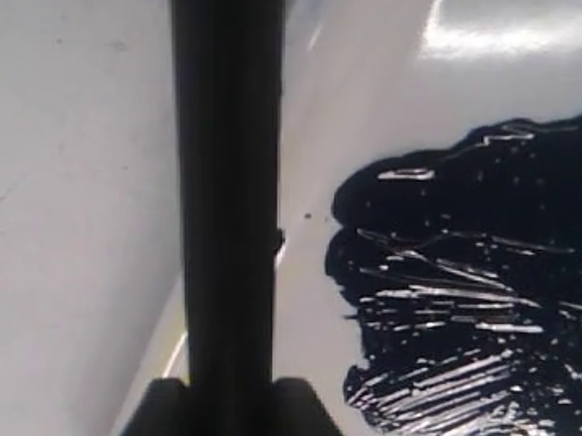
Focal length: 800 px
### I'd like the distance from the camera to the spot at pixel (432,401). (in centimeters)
18.6 centimeters.

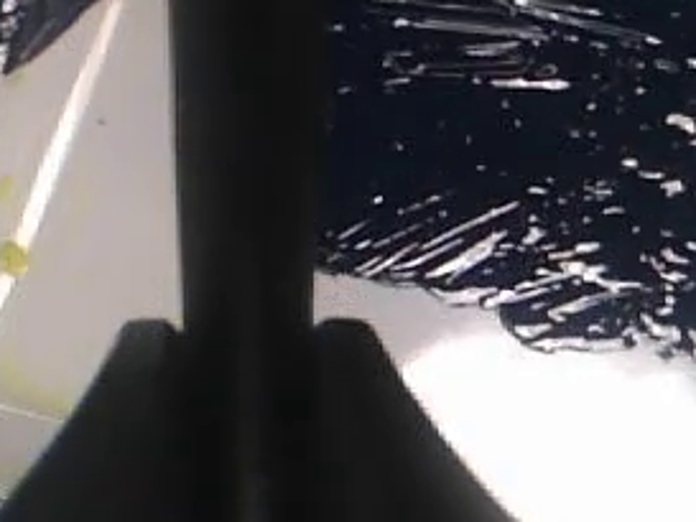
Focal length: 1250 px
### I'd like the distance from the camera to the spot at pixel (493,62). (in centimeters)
15.5 centimeters.

